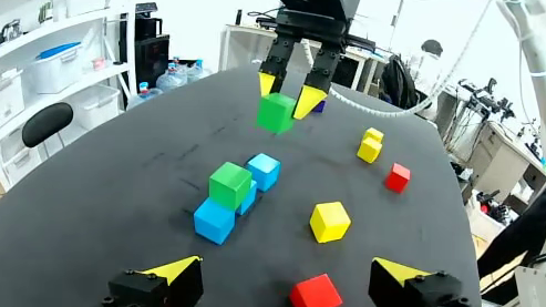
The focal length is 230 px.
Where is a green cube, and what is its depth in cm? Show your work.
Position in the image: (228, 184)
Opposite edges: (219, 204), (238, 166)
Size in the image = √((238 − 219)² + (204 − 166)²) = 42 px
True size ≈ 4.1 cm
Depth = focal length × true size / size in the image = 230 × 4.1 / 42 = 22.5 cm
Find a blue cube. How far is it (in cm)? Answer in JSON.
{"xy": [214, 221], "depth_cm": 20.6}
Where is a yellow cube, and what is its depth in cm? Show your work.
Position in the image: (330, 221)
Opposite edges: (327, 202), (333, 240)
Size in the image = √((333 − 327)² + (240 − 202)²) = 38 px
True size ≈ 4.1 cm
Depth = focal length × true size / size in the image = 230 × 4.1 / 38 = 24.8 cm
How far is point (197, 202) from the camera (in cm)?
25.5
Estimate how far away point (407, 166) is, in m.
0.408
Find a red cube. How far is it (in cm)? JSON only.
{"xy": [315, 297], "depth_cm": 16.5}
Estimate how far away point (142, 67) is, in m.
1.372
